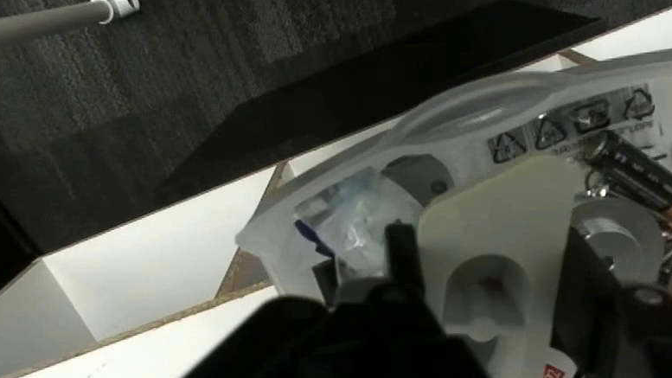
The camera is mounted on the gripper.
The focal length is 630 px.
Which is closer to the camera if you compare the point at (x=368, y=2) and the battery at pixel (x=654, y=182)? battery at pixel (x=654, y=182)
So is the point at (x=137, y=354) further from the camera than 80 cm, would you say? no
